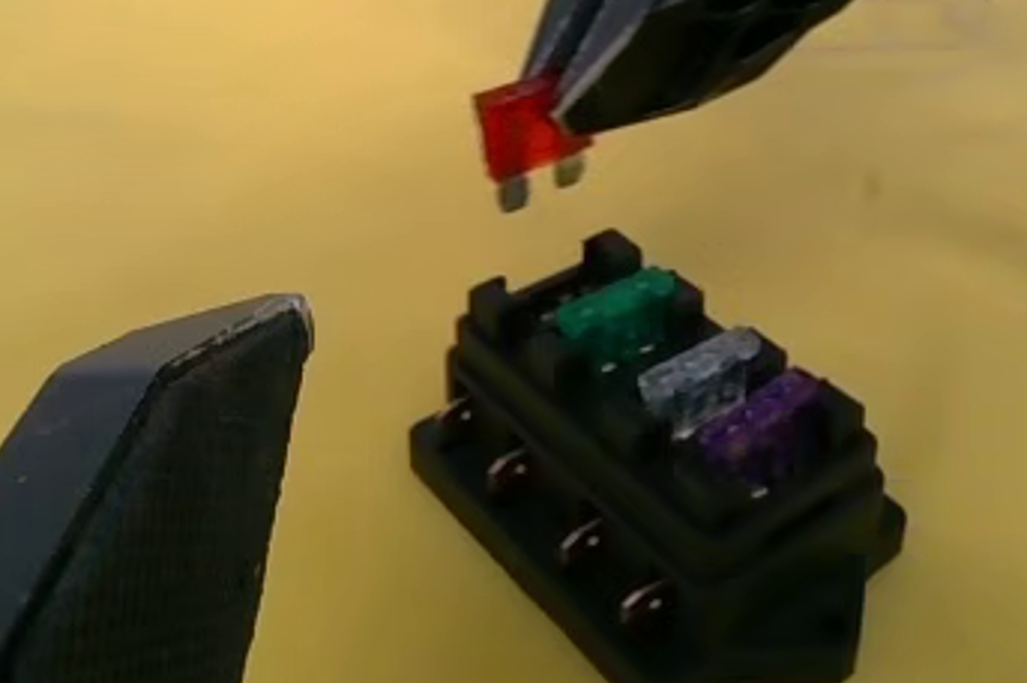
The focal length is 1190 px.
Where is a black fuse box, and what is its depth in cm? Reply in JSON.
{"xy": [705, 558], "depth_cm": 15.3}
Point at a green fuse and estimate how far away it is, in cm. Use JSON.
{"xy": [618, 319], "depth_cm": 17.5}
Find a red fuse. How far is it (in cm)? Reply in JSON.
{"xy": [525, 139], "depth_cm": 16.7}
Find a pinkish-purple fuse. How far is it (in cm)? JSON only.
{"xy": [759, 438], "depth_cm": 15.6}
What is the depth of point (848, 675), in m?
0.16
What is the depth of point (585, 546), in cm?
17.0
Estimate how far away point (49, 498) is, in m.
0.07
